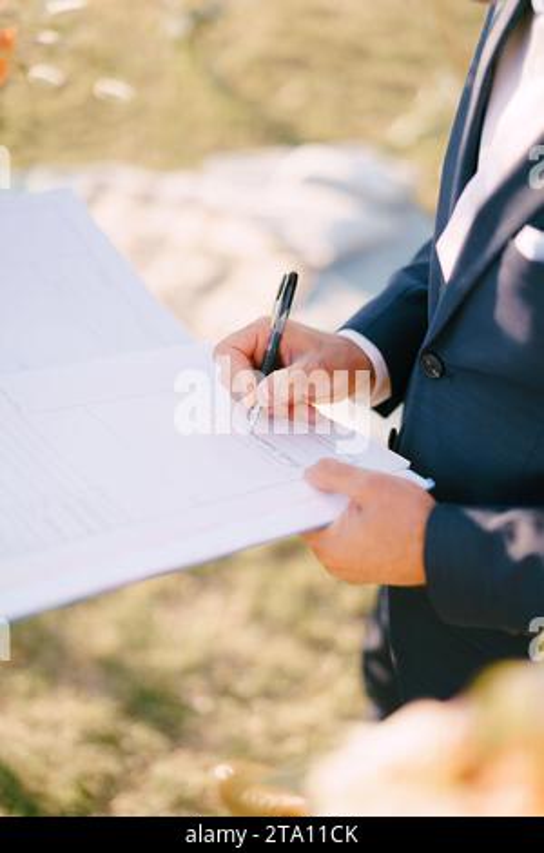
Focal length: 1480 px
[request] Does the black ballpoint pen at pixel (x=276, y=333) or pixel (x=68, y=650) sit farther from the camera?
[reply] pixel (x=68, y=650)
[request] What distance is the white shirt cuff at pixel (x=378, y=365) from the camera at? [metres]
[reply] 1.269 m
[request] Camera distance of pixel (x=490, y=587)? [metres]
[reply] 1.034 m
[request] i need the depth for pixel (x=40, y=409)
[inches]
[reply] 43.0 in
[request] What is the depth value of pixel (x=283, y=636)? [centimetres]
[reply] 187.8 cm
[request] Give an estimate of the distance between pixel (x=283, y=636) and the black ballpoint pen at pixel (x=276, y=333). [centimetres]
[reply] 80.5 cm
